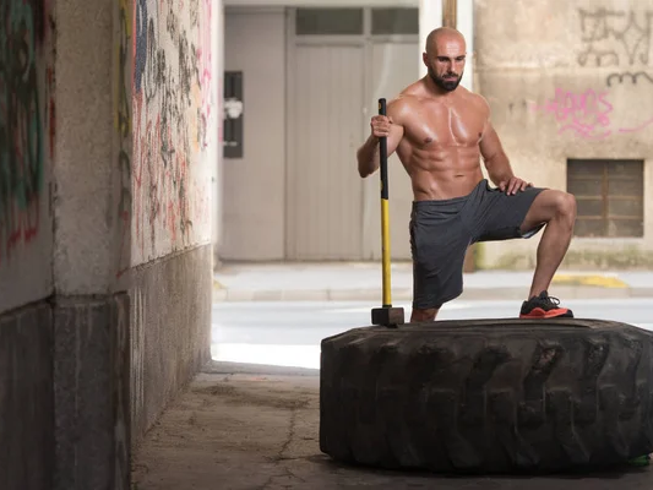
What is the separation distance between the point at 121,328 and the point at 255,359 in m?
5.81

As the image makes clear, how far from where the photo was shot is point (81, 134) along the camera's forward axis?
475 centimetres

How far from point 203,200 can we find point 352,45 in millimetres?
14293

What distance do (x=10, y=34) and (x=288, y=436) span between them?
3125 mm

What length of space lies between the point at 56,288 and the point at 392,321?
1936 millimetres

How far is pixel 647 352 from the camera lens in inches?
227

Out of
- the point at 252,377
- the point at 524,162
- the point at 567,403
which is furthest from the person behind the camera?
the point at 524,162

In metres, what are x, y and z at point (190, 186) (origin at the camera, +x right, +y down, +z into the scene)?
(-0.81, -0.35, 9.32)

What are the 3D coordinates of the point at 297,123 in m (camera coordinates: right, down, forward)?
(-0.46, -1.90, 24.41)

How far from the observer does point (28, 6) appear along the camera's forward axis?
176 inches

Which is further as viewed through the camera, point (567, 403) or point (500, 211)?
point (500, 211)

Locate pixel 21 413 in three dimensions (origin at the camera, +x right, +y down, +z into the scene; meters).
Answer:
(-0.81, 0.45, 4.14)

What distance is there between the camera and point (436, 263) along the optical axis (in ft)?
24.5

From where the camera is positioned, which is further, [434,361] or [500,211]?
[500,211]

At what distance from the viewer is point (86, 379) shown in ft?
15.3

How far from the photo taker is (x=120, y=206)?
4.88 metres

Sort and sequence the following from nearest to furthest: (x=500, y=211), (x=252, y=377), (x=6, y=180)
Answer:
(x=6, y=180), (x=500, y=211), (x=252, y=377)

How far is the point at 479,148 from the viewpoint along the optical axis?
7.71m

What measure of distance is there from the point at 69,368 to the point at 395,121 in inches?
123

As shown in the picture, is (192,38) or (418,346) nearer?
(418,346)

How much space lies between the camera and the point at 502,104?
70.6 ft

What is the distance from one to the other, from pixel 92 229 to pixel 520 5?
17.4 metres

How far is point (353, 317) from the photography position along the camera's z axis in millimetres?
14804
